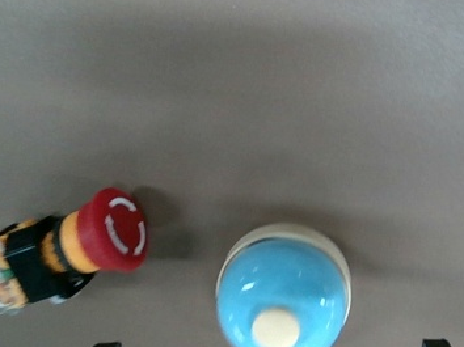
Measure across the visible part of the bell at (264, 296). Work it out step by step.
Actual size ≈ 6.1 cm
Edges: (215, 296), (350, 296)
Size in pixels = 350 - 215 = 135 px
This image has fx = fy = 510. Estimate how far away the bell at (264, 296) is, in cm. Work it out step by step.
Depth = focal length * actual size / size in pixels = 510 * 6.1 / 135 = 23.0 cm
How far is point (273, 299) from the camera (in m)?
0.213
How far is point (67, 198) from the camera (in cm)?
24.6
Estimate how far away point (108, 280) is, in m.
0.256
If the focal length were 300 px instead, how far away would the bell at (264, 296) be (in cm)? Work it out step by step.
Depth = focal length * actual size / size in pixels = 300 * 6.1 / 135 = 13.6 cm
